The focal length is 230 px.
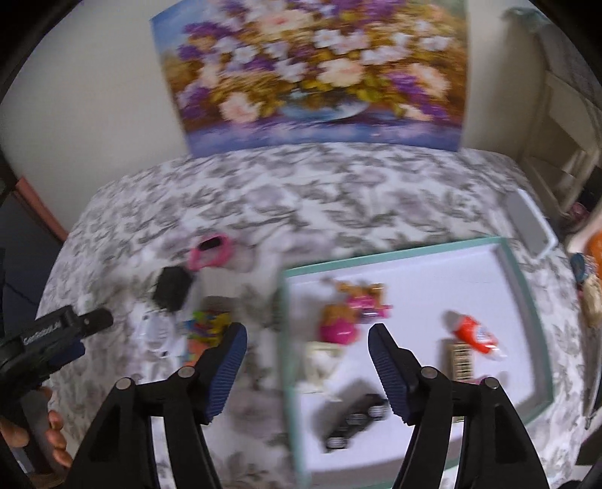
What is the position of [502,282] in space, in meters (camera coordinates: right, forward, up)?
(0.253, 0.216, -0.022)

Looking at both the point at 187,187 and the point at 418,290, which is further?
the point at 187,187

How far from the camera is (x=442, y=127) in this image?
325 millimetres

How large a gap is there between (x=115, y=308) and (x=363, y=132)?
1.749ft

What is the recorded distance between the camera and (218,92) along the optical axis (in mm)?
334

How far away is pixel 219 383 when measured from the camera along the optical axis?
72 millimetres

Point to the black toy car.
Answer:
(356,418)

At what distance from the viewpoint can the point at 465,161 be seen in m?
0.340

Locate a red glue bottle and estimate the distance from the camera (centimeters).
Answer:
[476, 336], 17.6 centimeters

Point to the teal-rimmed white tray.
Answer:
[527,301]

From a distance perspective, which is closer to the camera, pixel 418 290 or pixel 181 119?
pixel 418 290

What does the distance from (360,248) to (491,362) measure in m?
0.210

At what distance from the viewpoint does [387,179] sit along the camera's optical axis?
0.328 metres

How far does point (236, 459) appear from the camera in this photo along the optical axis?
0.545 feet

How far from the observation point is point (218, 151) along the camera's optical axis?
442 mm

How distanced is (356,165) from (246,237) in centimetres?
21.4

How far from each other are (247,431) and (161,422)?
0.114 meters

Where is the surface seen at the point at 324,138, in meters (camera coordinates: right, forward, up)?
(0.037, 0.398, 0.244)

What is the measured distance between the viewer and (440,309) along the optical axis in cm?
21.7

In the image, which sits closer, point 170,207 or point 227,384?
point 227,384
